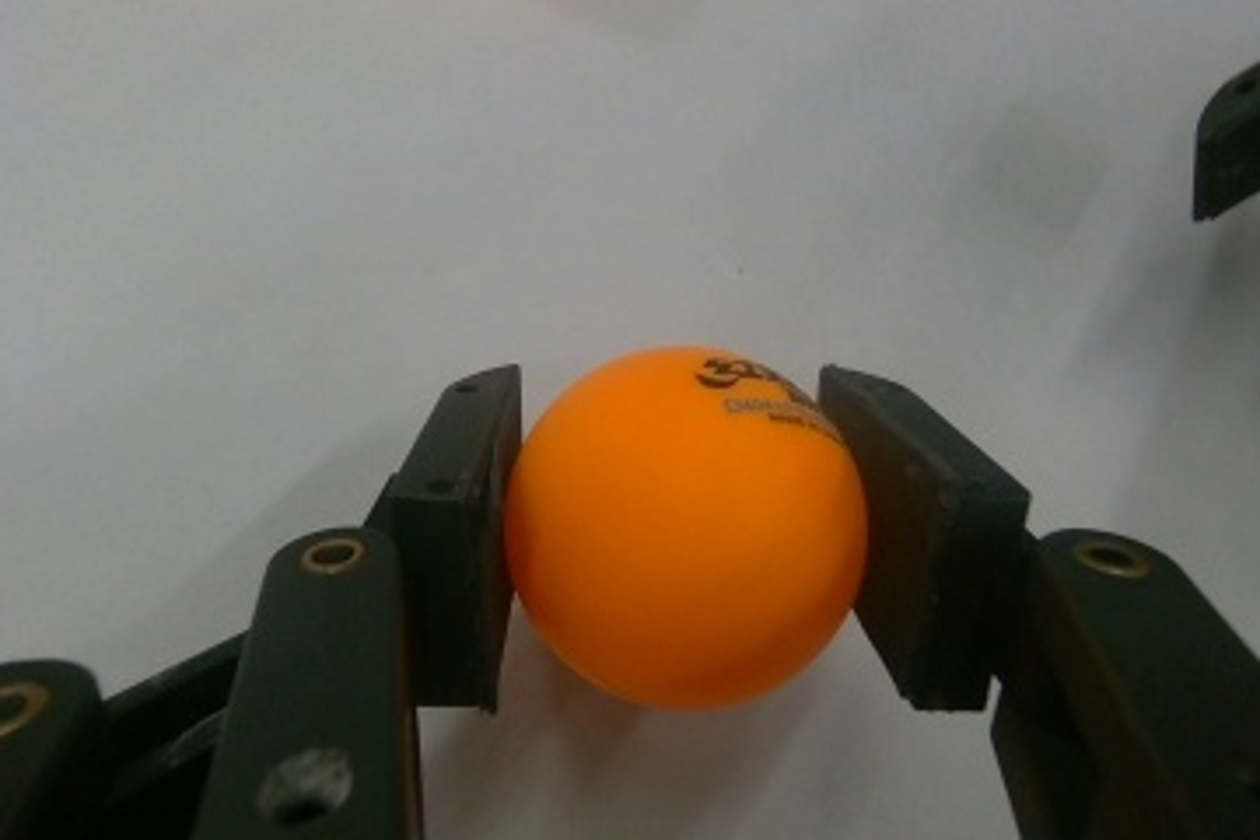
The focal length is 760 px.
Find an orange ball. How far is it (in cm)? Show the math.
Position in the image: (687, 502)
Edges: (505, 526), (866, 526)
Apparent size = 866 - 505 = 361 px
Actual size ≈ 3.9 cm
Distance = focal length · actual size / apparent size = 760 · 3.9 / 361 = 8.2 cm
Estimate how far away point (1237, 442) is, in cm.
14.8
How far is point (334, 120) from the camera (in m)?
0.160
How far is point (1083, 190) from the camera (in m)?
0.181
